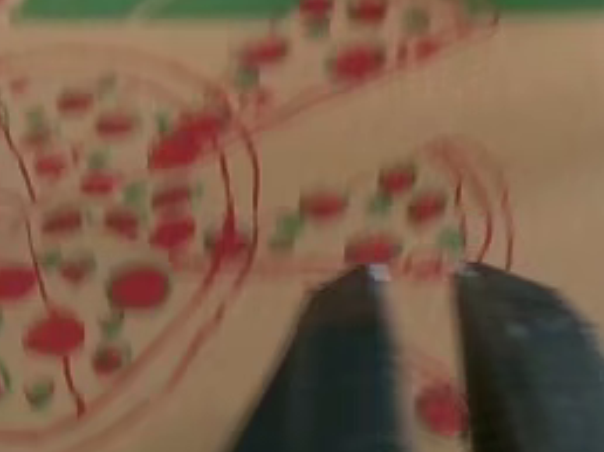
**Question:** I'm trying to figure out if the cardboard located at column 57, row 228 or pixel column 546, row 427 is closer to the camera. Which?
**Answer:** pixel column 546, row 427

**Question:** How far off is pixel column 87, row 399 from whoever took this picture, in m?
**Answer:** 0.136

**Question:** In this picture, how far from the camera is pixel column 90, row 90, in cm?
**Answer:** 18.9

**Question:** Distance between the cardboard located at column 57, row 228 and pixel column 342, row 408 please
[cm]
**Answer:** 10.3

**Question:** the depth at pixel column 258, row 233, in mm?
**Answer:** 155

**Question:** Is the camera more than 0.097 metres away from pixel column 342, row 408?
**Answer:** no

